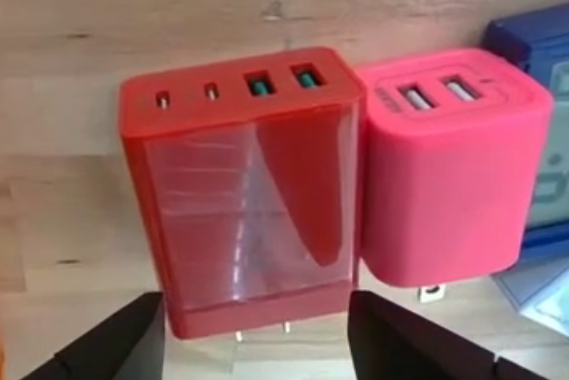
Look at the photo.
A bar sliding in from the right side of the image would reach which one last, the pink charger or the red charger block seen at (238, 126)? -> the red charger block
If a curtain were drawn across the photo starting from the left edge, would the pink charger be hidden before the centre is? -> no
